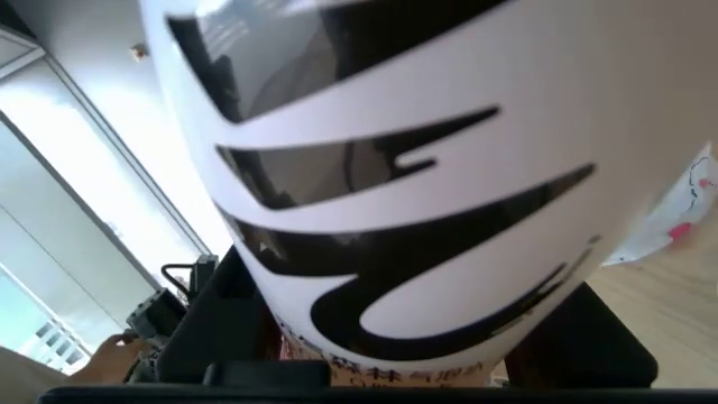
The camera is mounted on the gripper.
(1) In this image, which is closer: pixel (x=352, y=354) or the label seen at (x=381, y=192)? Tell me briefly.
Solution: Closer: the label seen at (x=381, y=192)
(2) In this image, which is closer: pixel (x=627, y=348) or pixel (x=350, y=230)? Tell me briefly.
Solution: Closer: pixel (x=350, y=230)
(3) In this image, which is closer: pixel (x=419, y=356) or pixel (x=282, y=167)? Tell me briefly.
Solution: Closer: pixel (x=282, y=167)
(4) camera to pixel (x=276, y=82) distance pls
Tell me briefly.
Solution: Pixel (x=276, y=82) sits about 1.6 inches away.
(5) Not the pixel distance, the real one: how far is pixel (x=419, y=356) from the label seen at (x=381, y=192)? Tell me briefly.
Solution: That's roughly 1.5 inches.
(6) Quick sanity check: pixel (x=388, y=185) more than 4.2 inches out from the camera? Reply YES or NO.
Solution: NO.
